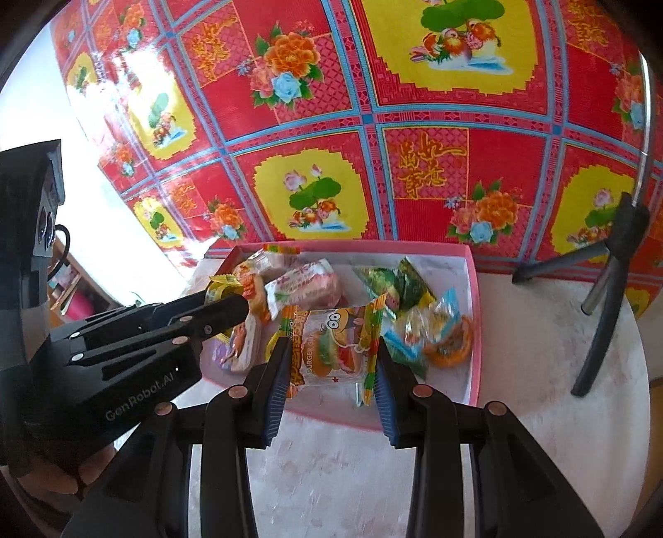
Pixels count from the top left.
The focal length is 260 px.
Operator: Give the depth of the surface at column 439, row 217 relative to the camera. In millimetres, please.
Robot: roughly 209 mm
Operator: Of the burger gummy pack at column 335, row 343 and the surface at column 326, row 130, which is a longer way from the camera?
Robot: the surface at column 326, row 130
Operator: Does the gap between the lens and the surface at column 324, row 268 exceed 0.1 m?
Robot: yes
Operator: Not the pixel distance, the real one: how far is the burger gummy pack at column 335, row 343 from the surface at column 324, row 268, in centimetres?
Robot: roughly 14.2 cm
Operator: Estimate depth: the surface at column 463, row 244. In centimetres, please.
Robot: roughly 21.8 cm
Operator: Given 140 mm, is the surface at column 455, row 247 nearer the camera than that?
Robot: no
